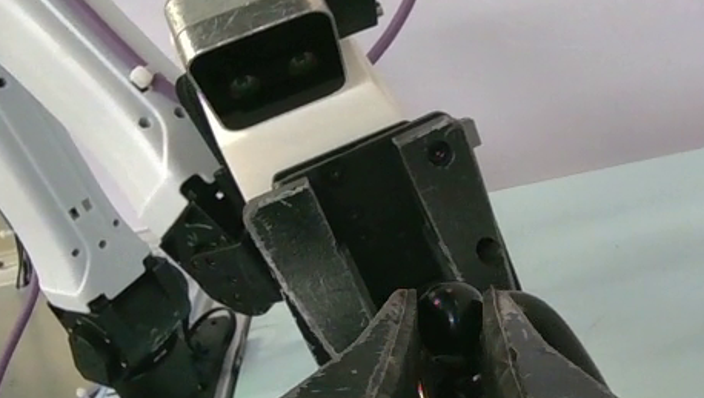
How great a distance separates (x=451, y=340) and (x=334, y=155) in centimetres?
8.5

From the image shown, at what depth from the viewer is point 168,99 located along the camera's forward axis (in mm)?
338

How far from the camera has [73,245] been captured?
0.468 m

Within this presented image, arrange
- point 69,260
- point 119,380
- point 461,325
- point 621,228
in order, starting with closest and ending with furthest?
point 461,325 < point 69,260 < point 119,380 < point 621,228

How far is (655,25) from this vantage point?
2.309ft

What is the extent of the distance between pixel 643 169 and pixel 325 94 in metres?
0.589

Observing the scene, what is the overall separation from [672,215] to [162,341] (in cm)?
47.8

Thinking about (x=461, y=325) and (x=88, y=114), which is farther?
(x=88, y=114)

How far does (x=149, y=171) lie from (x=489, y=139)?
1.743ft

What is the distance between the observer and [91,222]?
1.563ft

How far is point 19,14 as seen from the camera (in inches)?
13.10

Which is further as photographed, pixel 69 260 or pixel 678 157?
pixel 678 157

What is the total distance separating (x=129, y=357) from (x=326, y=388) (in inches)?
17.84

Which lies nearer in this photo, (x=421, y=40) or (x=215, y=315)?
(x=215, y=315)

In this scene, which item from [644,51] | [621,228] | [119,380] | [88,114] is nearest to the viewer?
[88,114]

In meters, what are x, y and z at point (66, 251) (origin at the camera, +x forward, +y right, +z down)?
(0.465, -0.185, 0.035)

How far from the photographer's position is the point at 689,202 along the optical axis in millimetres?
628

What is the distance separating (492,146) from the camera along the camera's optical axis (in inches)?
31.42

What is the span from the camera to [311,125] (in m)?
0.214

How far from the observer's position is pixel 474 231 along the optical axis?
0.193m

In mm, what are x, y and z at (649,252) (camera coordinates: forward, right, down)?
(585, 278, 50)

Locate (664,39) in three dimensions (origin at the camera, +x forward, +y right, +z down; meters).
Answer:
(0.711, 0.353, -0.182)

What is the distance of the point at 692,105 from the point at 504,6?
264mm
